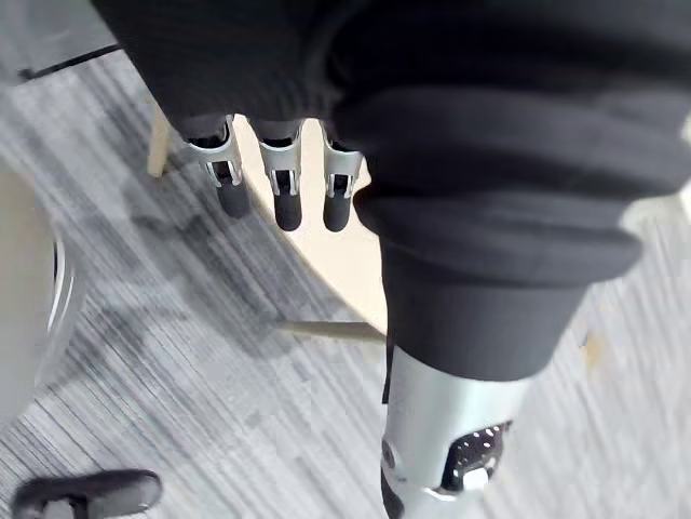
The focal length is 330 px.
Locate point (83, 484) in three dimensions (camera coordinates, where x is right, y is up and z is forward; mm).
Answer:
(-396, -315, 470)

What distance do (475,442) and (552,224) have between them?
0.170 ft

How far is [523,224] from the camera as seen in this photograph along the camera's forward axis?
0.054 m

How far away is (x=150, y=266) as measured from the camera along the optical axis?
0.537 meters

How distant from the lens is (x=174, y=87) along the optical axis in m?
0.074

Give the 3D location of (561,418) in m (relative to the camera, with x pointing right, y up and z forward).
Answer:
(0.683, -0.492, 1.070)

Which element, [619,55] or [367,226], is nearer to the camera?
[619,55]

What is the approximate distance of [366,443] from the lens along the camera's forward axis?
70.7 cm

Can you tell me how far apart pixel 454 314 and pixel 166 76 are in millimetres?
79

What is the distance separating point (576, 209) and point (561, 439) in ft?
4.340

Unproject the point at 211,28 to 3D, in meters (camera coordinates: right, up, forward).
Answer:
(-0.025, 0.042, 0.057)

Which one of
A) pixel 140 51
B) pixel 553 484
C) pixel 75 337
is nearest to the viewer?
pixel 140 51

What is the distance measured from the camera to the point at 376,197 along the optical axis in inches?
2.57

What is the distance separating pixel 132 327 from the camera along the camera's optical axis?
1.698ft

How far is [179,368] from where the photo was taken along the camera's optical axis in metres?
0.546

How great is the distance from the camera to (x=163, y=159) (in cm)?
53.4

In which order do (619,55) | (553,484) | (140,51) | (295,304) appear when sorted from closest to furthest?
(619,55)
(140,51)
(295,304)
(553,484)

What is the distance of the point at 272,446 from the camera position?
0.609 meters

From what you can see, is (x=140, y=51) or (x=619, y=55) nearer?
(x=619, y=55)

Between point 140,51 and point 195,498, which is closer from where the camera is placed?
point 140,51

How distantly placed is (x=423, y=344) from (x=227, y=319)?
1.894 feet

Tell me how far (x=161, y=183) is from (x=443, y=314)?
61.7 cm

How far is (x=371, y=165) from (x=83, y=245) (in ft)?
1.966
